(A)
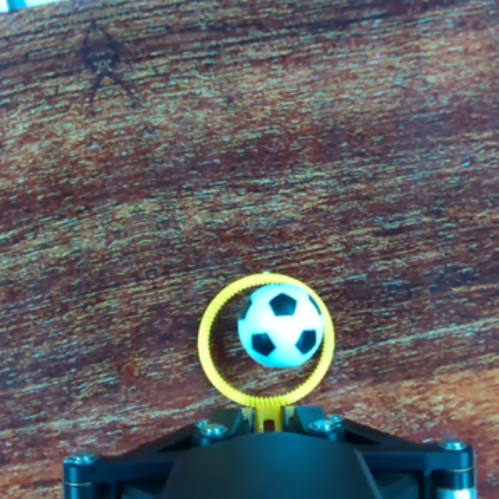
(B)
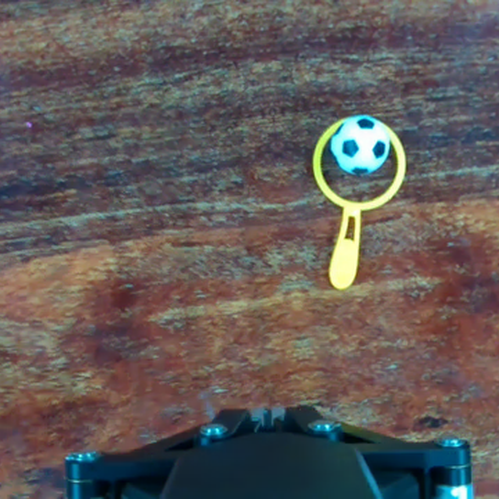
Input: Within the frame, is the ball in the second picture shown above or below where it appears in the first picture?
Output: above
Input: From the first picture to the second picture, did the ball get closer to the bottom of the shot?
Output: no
